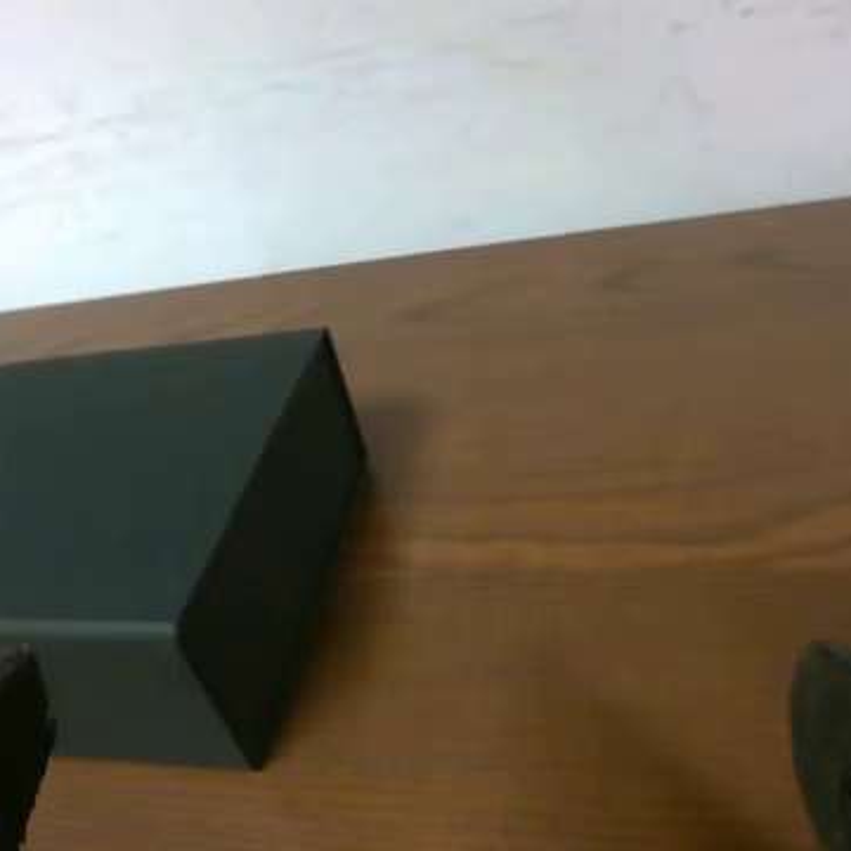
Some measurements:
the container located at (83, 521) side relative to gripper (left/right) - Left.
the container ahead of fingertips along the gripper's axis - 0.174 m.
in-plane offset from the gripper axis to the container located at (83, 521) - Left: 0.122 m, down: 0.082 m.
